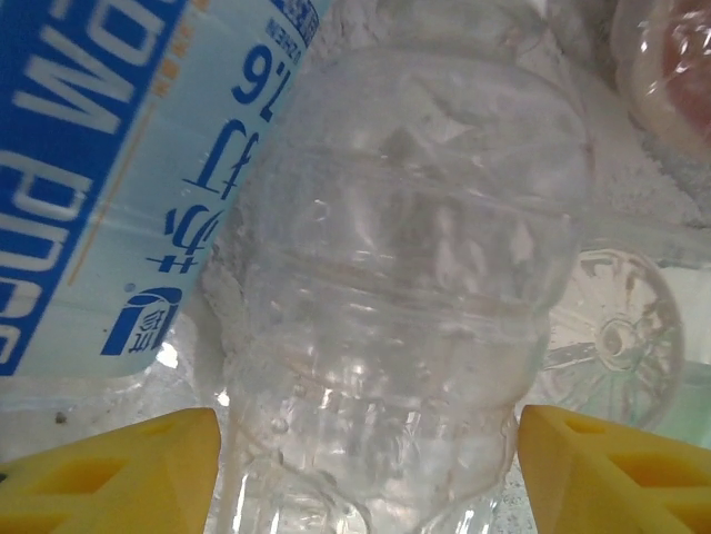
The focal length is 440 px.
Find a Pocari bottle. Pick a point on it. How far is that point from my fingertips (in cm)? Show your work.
Where the fingertips would meet: pixel (367, 431), depth ≈ 9.3 cm
Pocari bottle: pixel (423, 180), depth ≈ 12.3 cm
Forward = object depth - fingertip depth = 12.3 - 9.3 = 3.0 cm
Right of the fingertips ≈ 1.6 cm
Down from the fingertips ≈ -6.0 cm
Distance = sqrt(forward^2 + right^2 + down^2) = sqrt(3.0^2 + 1.6^2 + (-6.0)^2) = 6.9 cm
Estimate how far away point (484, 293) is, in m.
0.132
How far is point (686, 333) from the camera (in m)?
0.146
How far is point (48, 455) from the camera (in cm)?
6.9
